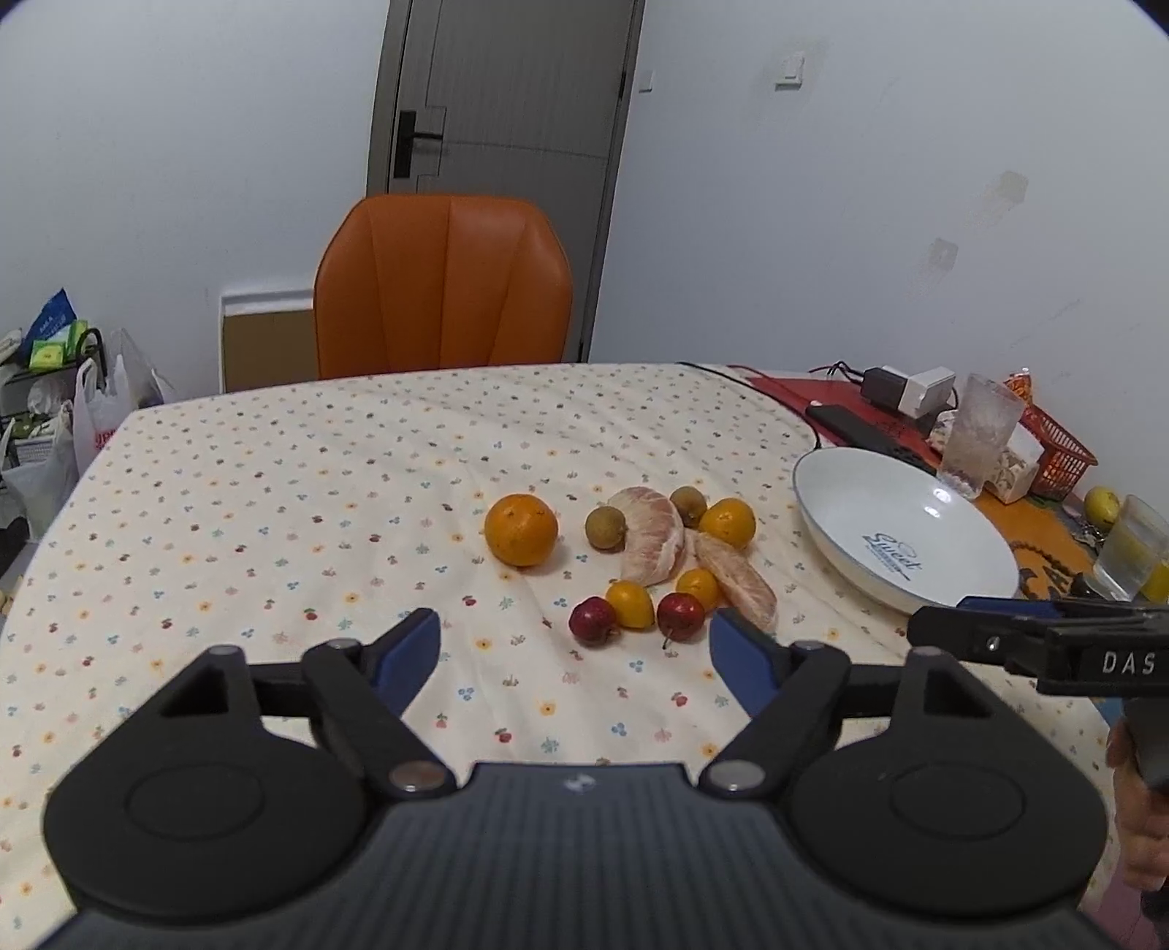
- What's the round orange citrus located at 521,529's width? (in meters)
- 0.043m
- Along the viewing direction, how far away is the white bowl? (in meters)
- 0.393m
